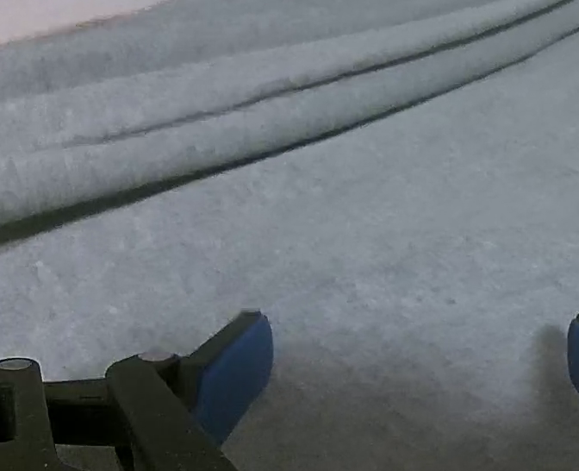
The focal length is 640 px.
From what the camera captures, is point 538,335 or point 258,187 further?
point 258,187

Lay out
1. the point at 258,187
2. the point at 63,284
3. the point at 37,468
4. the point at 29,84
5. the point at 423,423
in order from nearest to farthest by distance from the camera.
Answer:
the point at 37,468
the point at 423,423
the point at 63,284
the point at 258,187
the point at 29,84

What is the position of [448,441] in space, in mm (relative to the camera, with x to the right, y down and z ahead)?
(36, 49, 144)

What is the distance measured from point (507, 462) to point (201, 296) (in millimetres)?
91

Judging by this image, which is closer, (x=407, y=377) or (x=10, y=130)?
(x=407, y=377)

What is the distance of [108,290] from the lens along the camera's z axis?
6.93 inches

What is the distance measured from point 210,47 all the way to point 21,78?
0.083 m

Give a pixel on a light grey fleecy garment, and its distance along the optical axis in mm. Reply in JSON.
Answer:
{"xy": [492, 198], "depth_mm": 210}

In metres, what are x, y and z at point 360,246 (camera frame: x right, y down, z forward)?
(0.021, 0.003, 0.193)

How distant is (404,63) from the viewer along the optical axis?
0.835 feet

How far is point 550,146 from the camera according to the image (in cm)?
23.4

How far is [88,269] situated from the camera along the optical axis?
180 mm

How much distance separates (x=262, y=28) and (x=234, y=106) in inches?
2.92

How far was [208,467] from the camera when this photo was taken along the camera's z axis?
0.252ft

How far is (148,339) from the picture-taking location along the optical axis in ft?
0.545

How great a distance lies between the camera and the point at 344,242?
0.636ft

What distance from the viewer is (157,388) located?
3.80 inches

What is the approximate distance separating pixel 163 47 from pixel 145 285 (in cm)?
12.9
